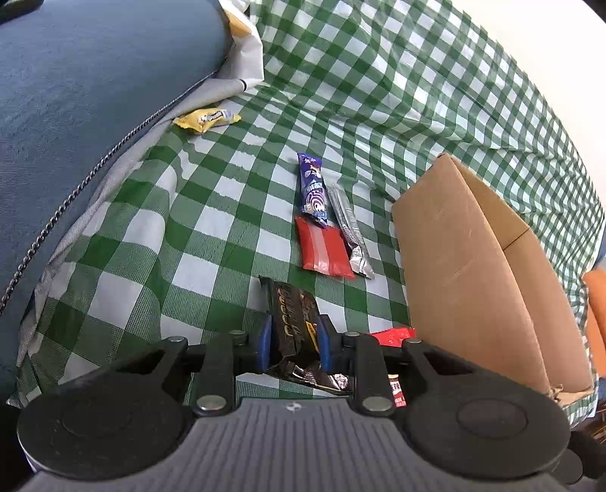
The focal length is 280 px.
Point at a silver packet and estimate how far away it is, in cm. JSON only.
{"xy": [349, 231], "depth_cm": 32.4}
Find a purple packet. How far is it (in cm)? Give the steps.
Position in the image: (313, 186)
Endpoints: (299, 191), (325, 189)
Size in pixels = √((325 − 299)² + (191 − 189)²) = 26 px
Actual size ≈ 3.1 cm
Depth = focal length × actual size ÷ size in pixels = 280 × 3.1 ÷ 26 = 33.4 cm
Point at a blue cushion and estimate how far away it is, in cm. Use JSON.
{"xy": [95, 95], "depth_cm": 13.8}
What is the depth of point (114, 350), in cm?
13.2
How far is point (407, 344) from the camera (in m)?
0.091
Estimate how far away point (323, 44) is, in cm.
43.0
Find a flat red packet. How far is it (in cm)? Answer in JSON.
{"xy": [324, 250], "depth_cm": 27.8}
